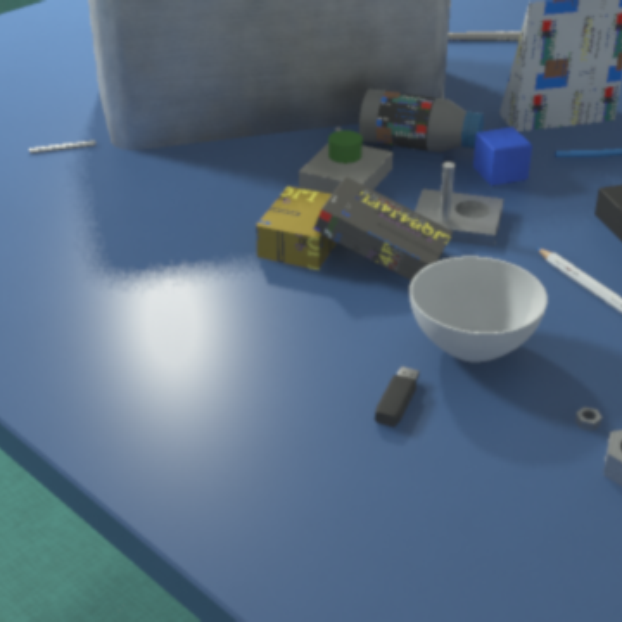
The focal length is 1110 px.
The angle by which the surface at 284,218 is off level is 0°.
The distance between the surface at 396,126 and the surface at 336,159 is 6.7 cm.
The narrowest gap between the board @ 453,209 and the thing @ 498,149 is 3.6 cm.
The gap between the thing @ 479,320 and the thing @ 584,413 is 5.5 cm.
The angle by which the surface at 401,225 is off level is 19°.
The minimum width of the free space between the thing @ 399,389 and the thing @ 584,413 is 9.7 cm.
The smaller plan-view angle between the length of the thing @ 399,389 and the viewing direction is 22°.
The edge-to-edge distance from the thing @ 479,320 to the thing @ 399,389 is 2.0 cm.
